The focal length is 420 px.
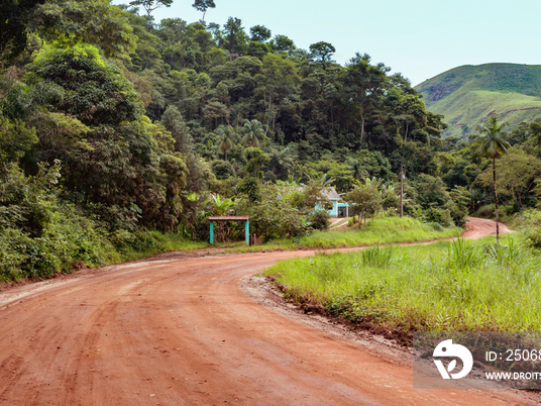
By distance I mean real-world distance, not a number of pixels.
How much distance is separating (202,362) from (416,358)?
250cm

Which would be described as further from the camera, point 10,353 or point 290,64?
point 290,64

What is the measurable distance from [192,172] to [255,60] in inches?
2071

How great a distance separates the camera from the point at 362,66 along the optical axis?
70537 millimetres

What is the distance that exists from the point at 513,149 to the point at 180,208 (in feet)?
168

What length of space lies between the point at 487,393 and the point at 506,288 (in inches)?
121

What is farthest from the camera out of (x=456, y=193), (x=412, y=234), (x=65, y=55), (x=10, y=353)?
(x=456, y=193)

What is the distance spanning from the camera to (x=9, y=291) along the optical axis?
9.55 metres

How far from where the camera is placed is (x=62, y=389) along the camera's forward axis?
3.55 m

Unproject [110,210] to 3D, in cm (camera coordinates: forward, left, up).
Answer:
(1809, 708, -33)

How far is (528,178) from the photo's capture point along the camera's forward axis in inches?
2066

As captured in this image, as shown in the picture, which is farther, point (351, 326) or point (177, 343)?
point (351, 326)

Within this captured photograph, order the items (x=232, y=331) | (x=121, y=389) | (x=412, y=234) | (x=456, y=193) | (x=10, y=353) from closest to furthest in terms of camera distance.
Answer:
(x=121, y=389), (x=10, y=353), (x=232, y=331), (x=412, y=234), (x=456, y=193)

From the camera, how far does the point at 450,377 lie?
4316 mm

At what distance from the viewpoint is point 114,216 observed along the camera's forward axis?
60.2 ft

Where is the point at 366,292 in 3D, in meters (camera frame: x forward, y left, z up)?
(7.43, -1.71, -1.59)

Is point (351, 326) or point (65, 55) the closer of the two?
point (351, 326)

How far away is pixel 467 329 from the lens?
5.35 metres

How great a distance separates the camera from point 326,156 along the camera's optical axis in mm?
63014

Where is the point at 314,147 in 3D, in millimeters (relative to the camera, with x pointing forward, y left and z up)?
(67629, -7026, 8860)

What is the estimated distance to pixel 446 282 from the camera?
713cm

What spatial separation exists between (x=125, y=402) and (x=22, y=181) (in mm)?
12666

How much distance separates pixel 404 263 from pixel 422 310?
5.01 metres
